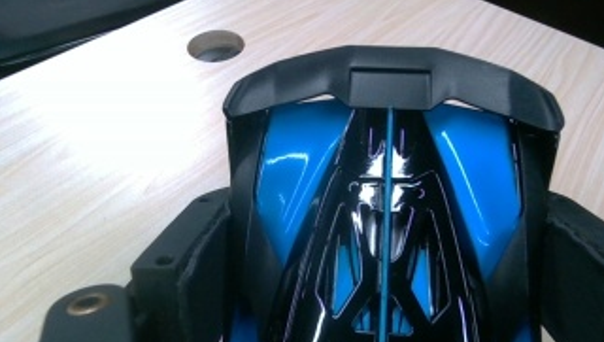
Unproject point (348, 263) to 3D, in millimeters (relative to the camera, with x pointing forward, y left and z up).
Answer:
(77, -9, -18)

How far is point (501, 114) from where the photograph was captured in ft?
0.250

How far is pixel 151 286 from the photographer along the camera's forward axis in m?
0.067

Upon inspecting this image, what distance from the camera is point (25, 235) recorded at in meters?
0.251

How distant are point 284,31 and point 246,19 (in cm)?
4.1

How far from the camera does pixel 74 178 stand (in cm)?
27.8

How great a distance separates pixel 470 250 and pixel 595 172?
0.268m

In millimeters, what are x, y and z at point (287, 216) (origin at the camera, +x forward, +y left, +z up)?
(79, 3, -9)

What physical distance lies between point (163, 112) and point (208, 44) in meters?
0.094

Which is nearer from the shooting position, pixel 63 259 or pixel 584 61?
pixel 63 259

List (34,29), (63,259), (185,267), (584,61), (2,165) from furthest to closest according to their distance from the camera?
(34,29), (584,61), (2,165), (63,259), (185,267)

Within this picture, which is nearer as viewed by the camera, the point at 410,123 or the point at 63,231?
the point at 410,123

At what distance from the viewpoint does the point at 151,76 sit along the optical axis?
13.66 inches

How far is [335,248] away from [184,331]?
3.0 centimetres

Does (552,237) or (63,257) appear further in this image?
(63,257)

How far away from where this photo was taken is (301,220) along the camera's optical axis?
0.079 metres

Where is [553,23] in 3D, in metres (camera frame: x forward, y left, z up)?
(0.471, -0.303, 0.177)

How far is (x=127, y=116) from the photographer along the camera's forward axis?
31.6 cm

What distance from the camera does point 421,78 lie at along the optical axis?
80 mm

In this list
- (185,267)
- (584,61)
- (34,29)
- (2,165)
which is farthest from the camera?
(34,29)

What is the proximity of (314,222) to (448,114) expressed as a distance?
0.110ft

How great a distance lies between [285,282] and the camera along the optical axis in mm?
78

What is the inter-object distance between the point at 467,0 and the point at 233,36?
249mm
